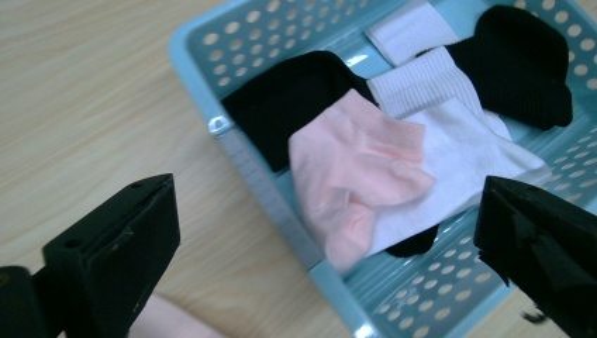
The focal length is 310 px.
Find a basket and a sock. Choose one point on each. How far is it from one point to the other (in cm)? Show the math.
Basket: at (424, 296), depth ≈ 18.4 cm
Sock: at (355, 149), depth ≈ 22.3 cm
Difference in the image plane ≈ 9.7 cm
Depth difference = 22.3 - 18.4 = 3.9 cm
Straight-line distance = √(difference in the image plane² + depth difference²) = √(9.7² + 3.9²) = 10.5 cm
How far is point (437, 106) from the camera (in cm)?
21.8
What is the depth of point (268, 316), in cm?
21.5
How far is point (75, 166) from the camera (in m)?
0.23
